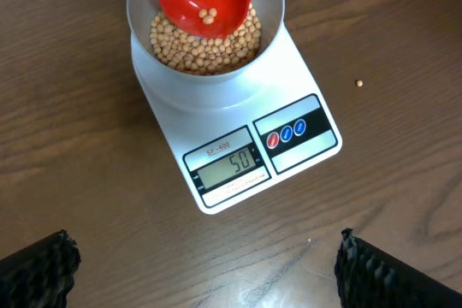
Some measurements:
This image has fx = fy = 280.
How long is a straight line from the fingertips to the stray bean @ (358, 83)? 10.6 inches
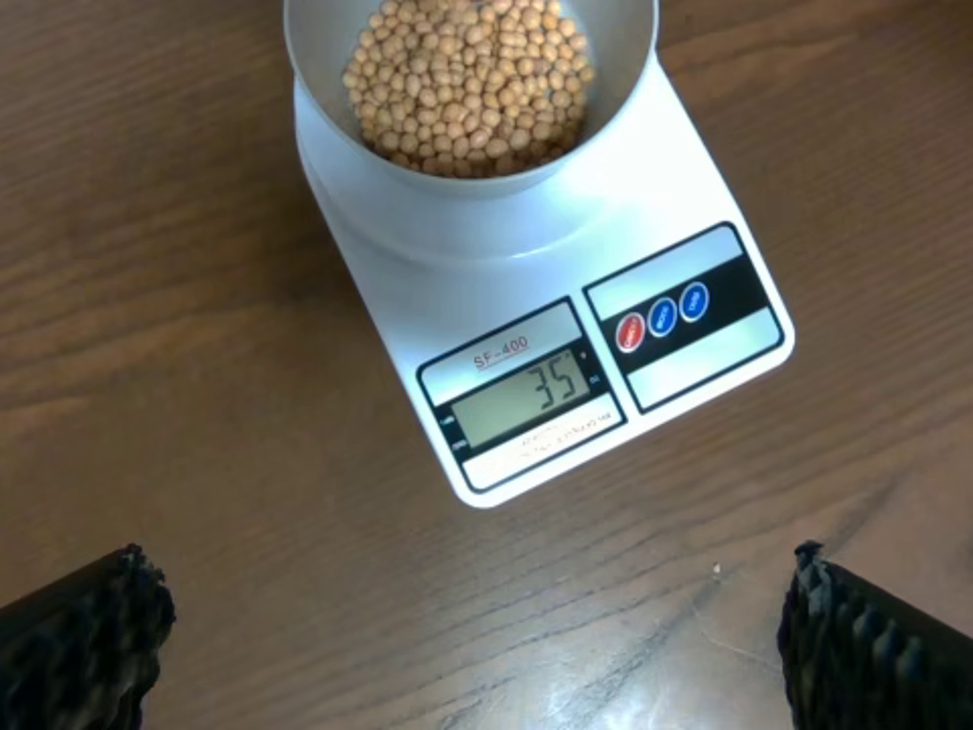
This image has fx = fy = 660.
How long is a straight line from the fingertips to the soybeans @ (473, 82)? 7.6 inches
